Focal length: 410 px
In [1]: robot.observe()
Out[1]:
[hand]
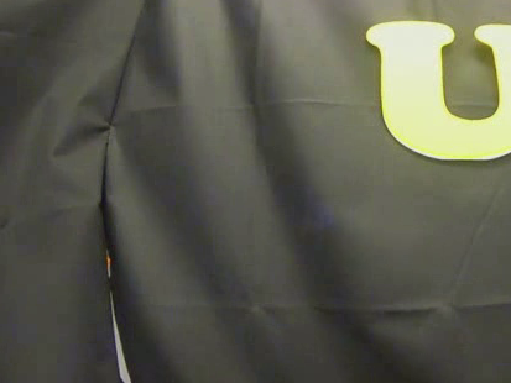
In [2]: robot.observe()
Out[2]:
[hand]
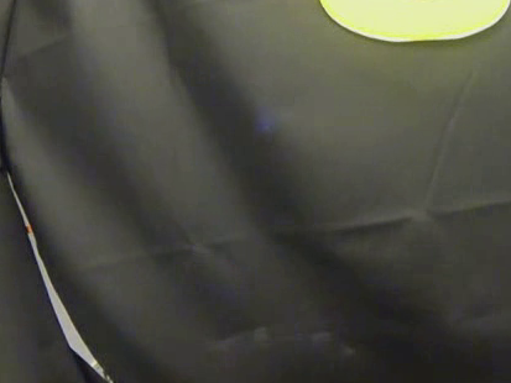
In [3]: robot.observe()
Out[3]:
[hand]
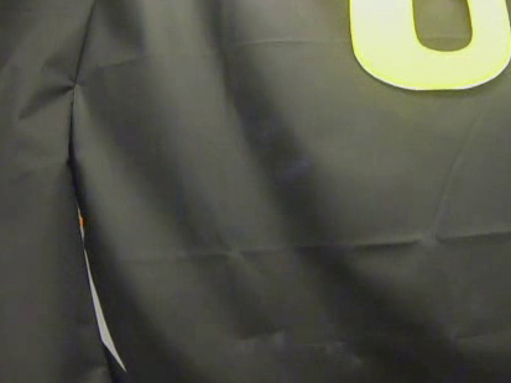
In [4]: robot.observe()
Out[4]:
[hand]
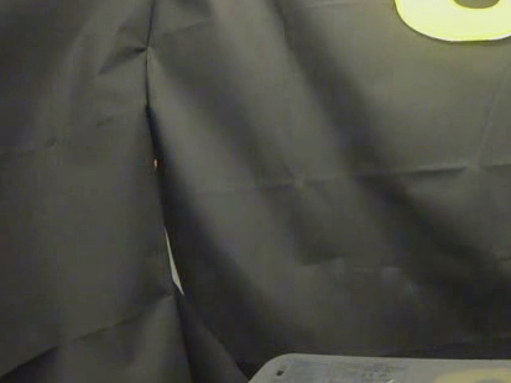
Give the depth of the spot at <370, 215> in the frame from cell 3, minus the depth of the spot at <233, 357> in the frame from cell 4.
-17.2 centimetres
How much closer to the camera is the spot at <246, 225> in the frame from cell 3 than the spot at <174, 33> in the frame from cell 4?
10.3 centimetres
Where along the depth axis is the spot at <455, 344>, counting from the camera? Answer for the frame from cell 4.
66.0 centimetres
